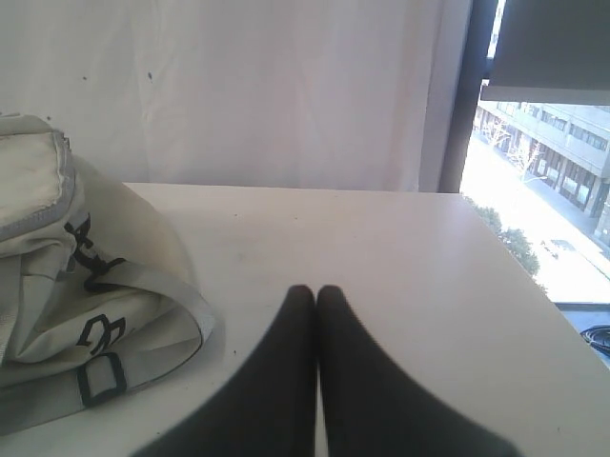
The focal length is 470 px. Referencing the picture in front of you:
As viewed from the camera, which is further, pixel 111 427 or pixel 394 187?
pixel 394 187

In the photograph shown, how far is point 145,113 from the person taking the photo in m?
0.757

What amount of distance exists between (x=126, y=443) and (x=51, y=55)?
1.977 feet

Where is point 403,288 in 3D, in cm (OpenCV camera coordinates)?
(11.0, 9.0, 52.2)

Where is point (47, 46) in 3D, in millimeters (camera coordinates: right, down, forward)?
(-379, -238, 700)

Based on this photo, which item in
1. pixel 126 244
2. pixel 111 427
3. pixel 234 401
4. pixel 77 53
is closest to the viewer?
pixel 234 401

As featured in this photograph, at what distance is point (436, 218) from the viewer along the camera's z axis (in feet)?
2.318

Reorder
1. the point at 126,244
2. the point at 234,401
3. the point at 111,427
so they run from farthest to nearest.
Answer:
the point at 126,244, the point at 111,427, the point at 234,401

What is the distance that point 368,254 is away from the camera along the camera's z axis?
1.932 ft

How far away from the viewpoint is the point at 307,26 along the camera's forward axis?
731 mm

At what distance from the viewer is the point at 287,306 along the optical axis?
0.348ft

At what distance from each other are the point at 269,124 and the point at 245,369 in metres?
0.730

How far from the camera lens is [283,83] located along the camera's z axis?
30.07 inches

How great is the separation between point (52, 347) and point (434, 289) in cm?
37.3

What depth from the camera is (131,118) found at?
759 mm

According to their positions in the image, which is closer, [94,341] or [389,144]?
[94,341]

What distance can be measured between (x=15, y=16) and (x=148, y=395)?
23.70 inches

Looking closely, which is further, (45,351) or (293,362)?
(45,351)

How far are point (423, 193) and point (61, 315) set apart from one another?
58.7cm

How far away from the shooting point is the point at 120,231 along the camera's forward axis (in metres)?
0.507

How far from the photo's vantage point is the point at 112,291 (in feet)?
1.410

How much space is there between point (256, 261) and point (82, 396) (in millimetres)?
245

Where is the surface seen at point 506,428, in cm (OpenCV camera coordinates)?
(15.1, 16.6, 35.4)
